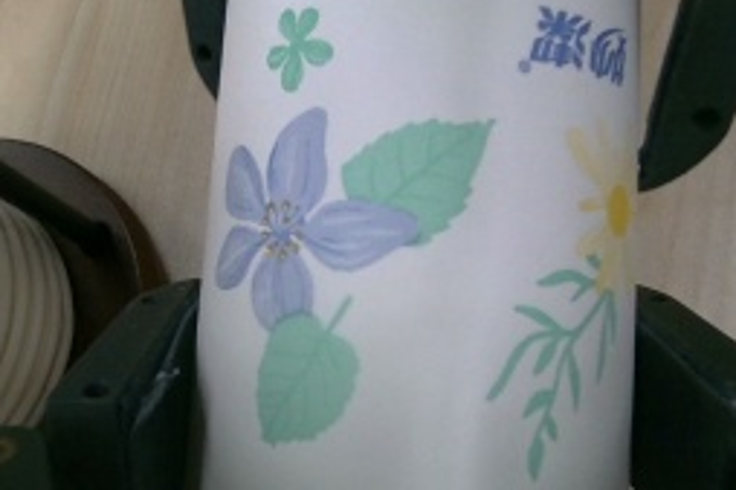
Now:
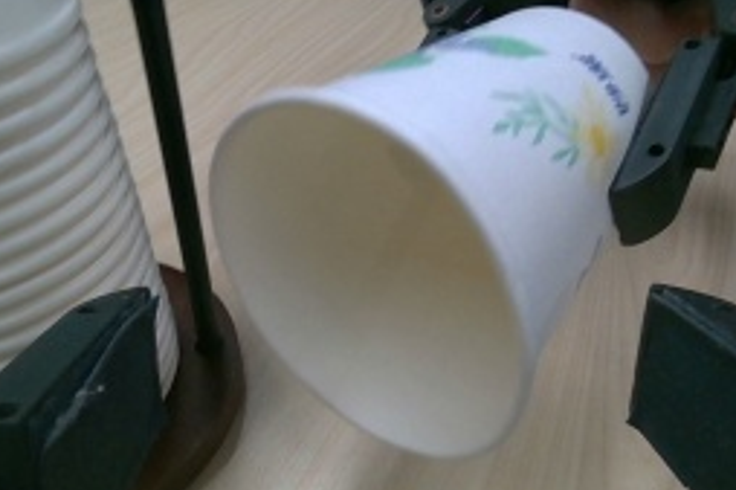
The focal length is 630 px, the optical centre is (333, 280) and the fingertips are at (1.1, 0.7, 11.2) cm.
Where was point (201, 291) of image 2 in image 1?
[40, 201]
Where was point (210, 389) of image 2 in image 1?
[116, 293]
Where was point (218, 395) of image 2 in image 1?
[126, 291]
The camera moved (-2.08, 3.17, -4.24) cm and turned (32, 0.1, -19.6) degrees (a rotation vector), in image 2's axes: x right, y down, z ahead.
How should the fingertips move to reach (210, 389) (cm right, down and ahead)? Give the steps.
In image 1: (116, 293)
Lens distortion: small
Without the rotation = (116, 293) rotated by (-32, -0.1, 19.6) degrees = (25, 588)
Disparity in y = 588 − 389 = 199 px
Pixels from centre = 588 − 280 = 308 px
Depth = (focal length × move down − pixels from centre × move ahead) / disparity = (630 × 3.17 − 308 × (-4.24)) / 199 = (1997.1 − (-1305.92)) / 199 = 3303.02 / 199 = 16.6 cm
Right of the camera = (x − centre x) × depth / focal length = (210 − 333) × 16.6 / 630 = -3.2 cm
Down from the camera = (y − centre y) × depth / focal length = (389 − 280) × 16.6 / 630 = 2.9 cm
Offset = (right, down, depth) − fingertips = (-3.2, 2.9, 16.6) − (1.1, 0.7, 11.2) = (-4.3, 2.2, 5.4) cm
Between the fingers? no
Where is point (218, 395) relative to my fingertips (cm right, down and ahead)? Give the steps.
In image 1: (126, 291)
Lens distortion: small
Without the rotation = (126, 291) rotated by (-32, -0.1, 19.6) degrees = (37, 590)
Disparity in y = 590 − 395 = 195 px
Pixels from centre = 590 − 280 = 310 px
Depth = (focal length × move down − pixels from centre × move ahead) / disparity = (630 × 3.17 − 310 × (-4.24)) / 195 = (1997.1 − (-1314.4)) / 195 = 3311.5 / 195 = 17.0 cm
Right of the camera = (x − centre x) × depth / focal length = (218 − 333) × 17.0 / 630 = -3.1 cm
Down from the camera = (y − centre y) × depth / focal length = (395 − 280) × 17.0 / 630 = 3.1 cm
Offset = (right, down, depth) − fingertips = (-3.1, 3.1, 17.0) − (1.1, 0.7, 11.2) = (-4.2, 2.4, 5.8) cm
Between the fingers? no
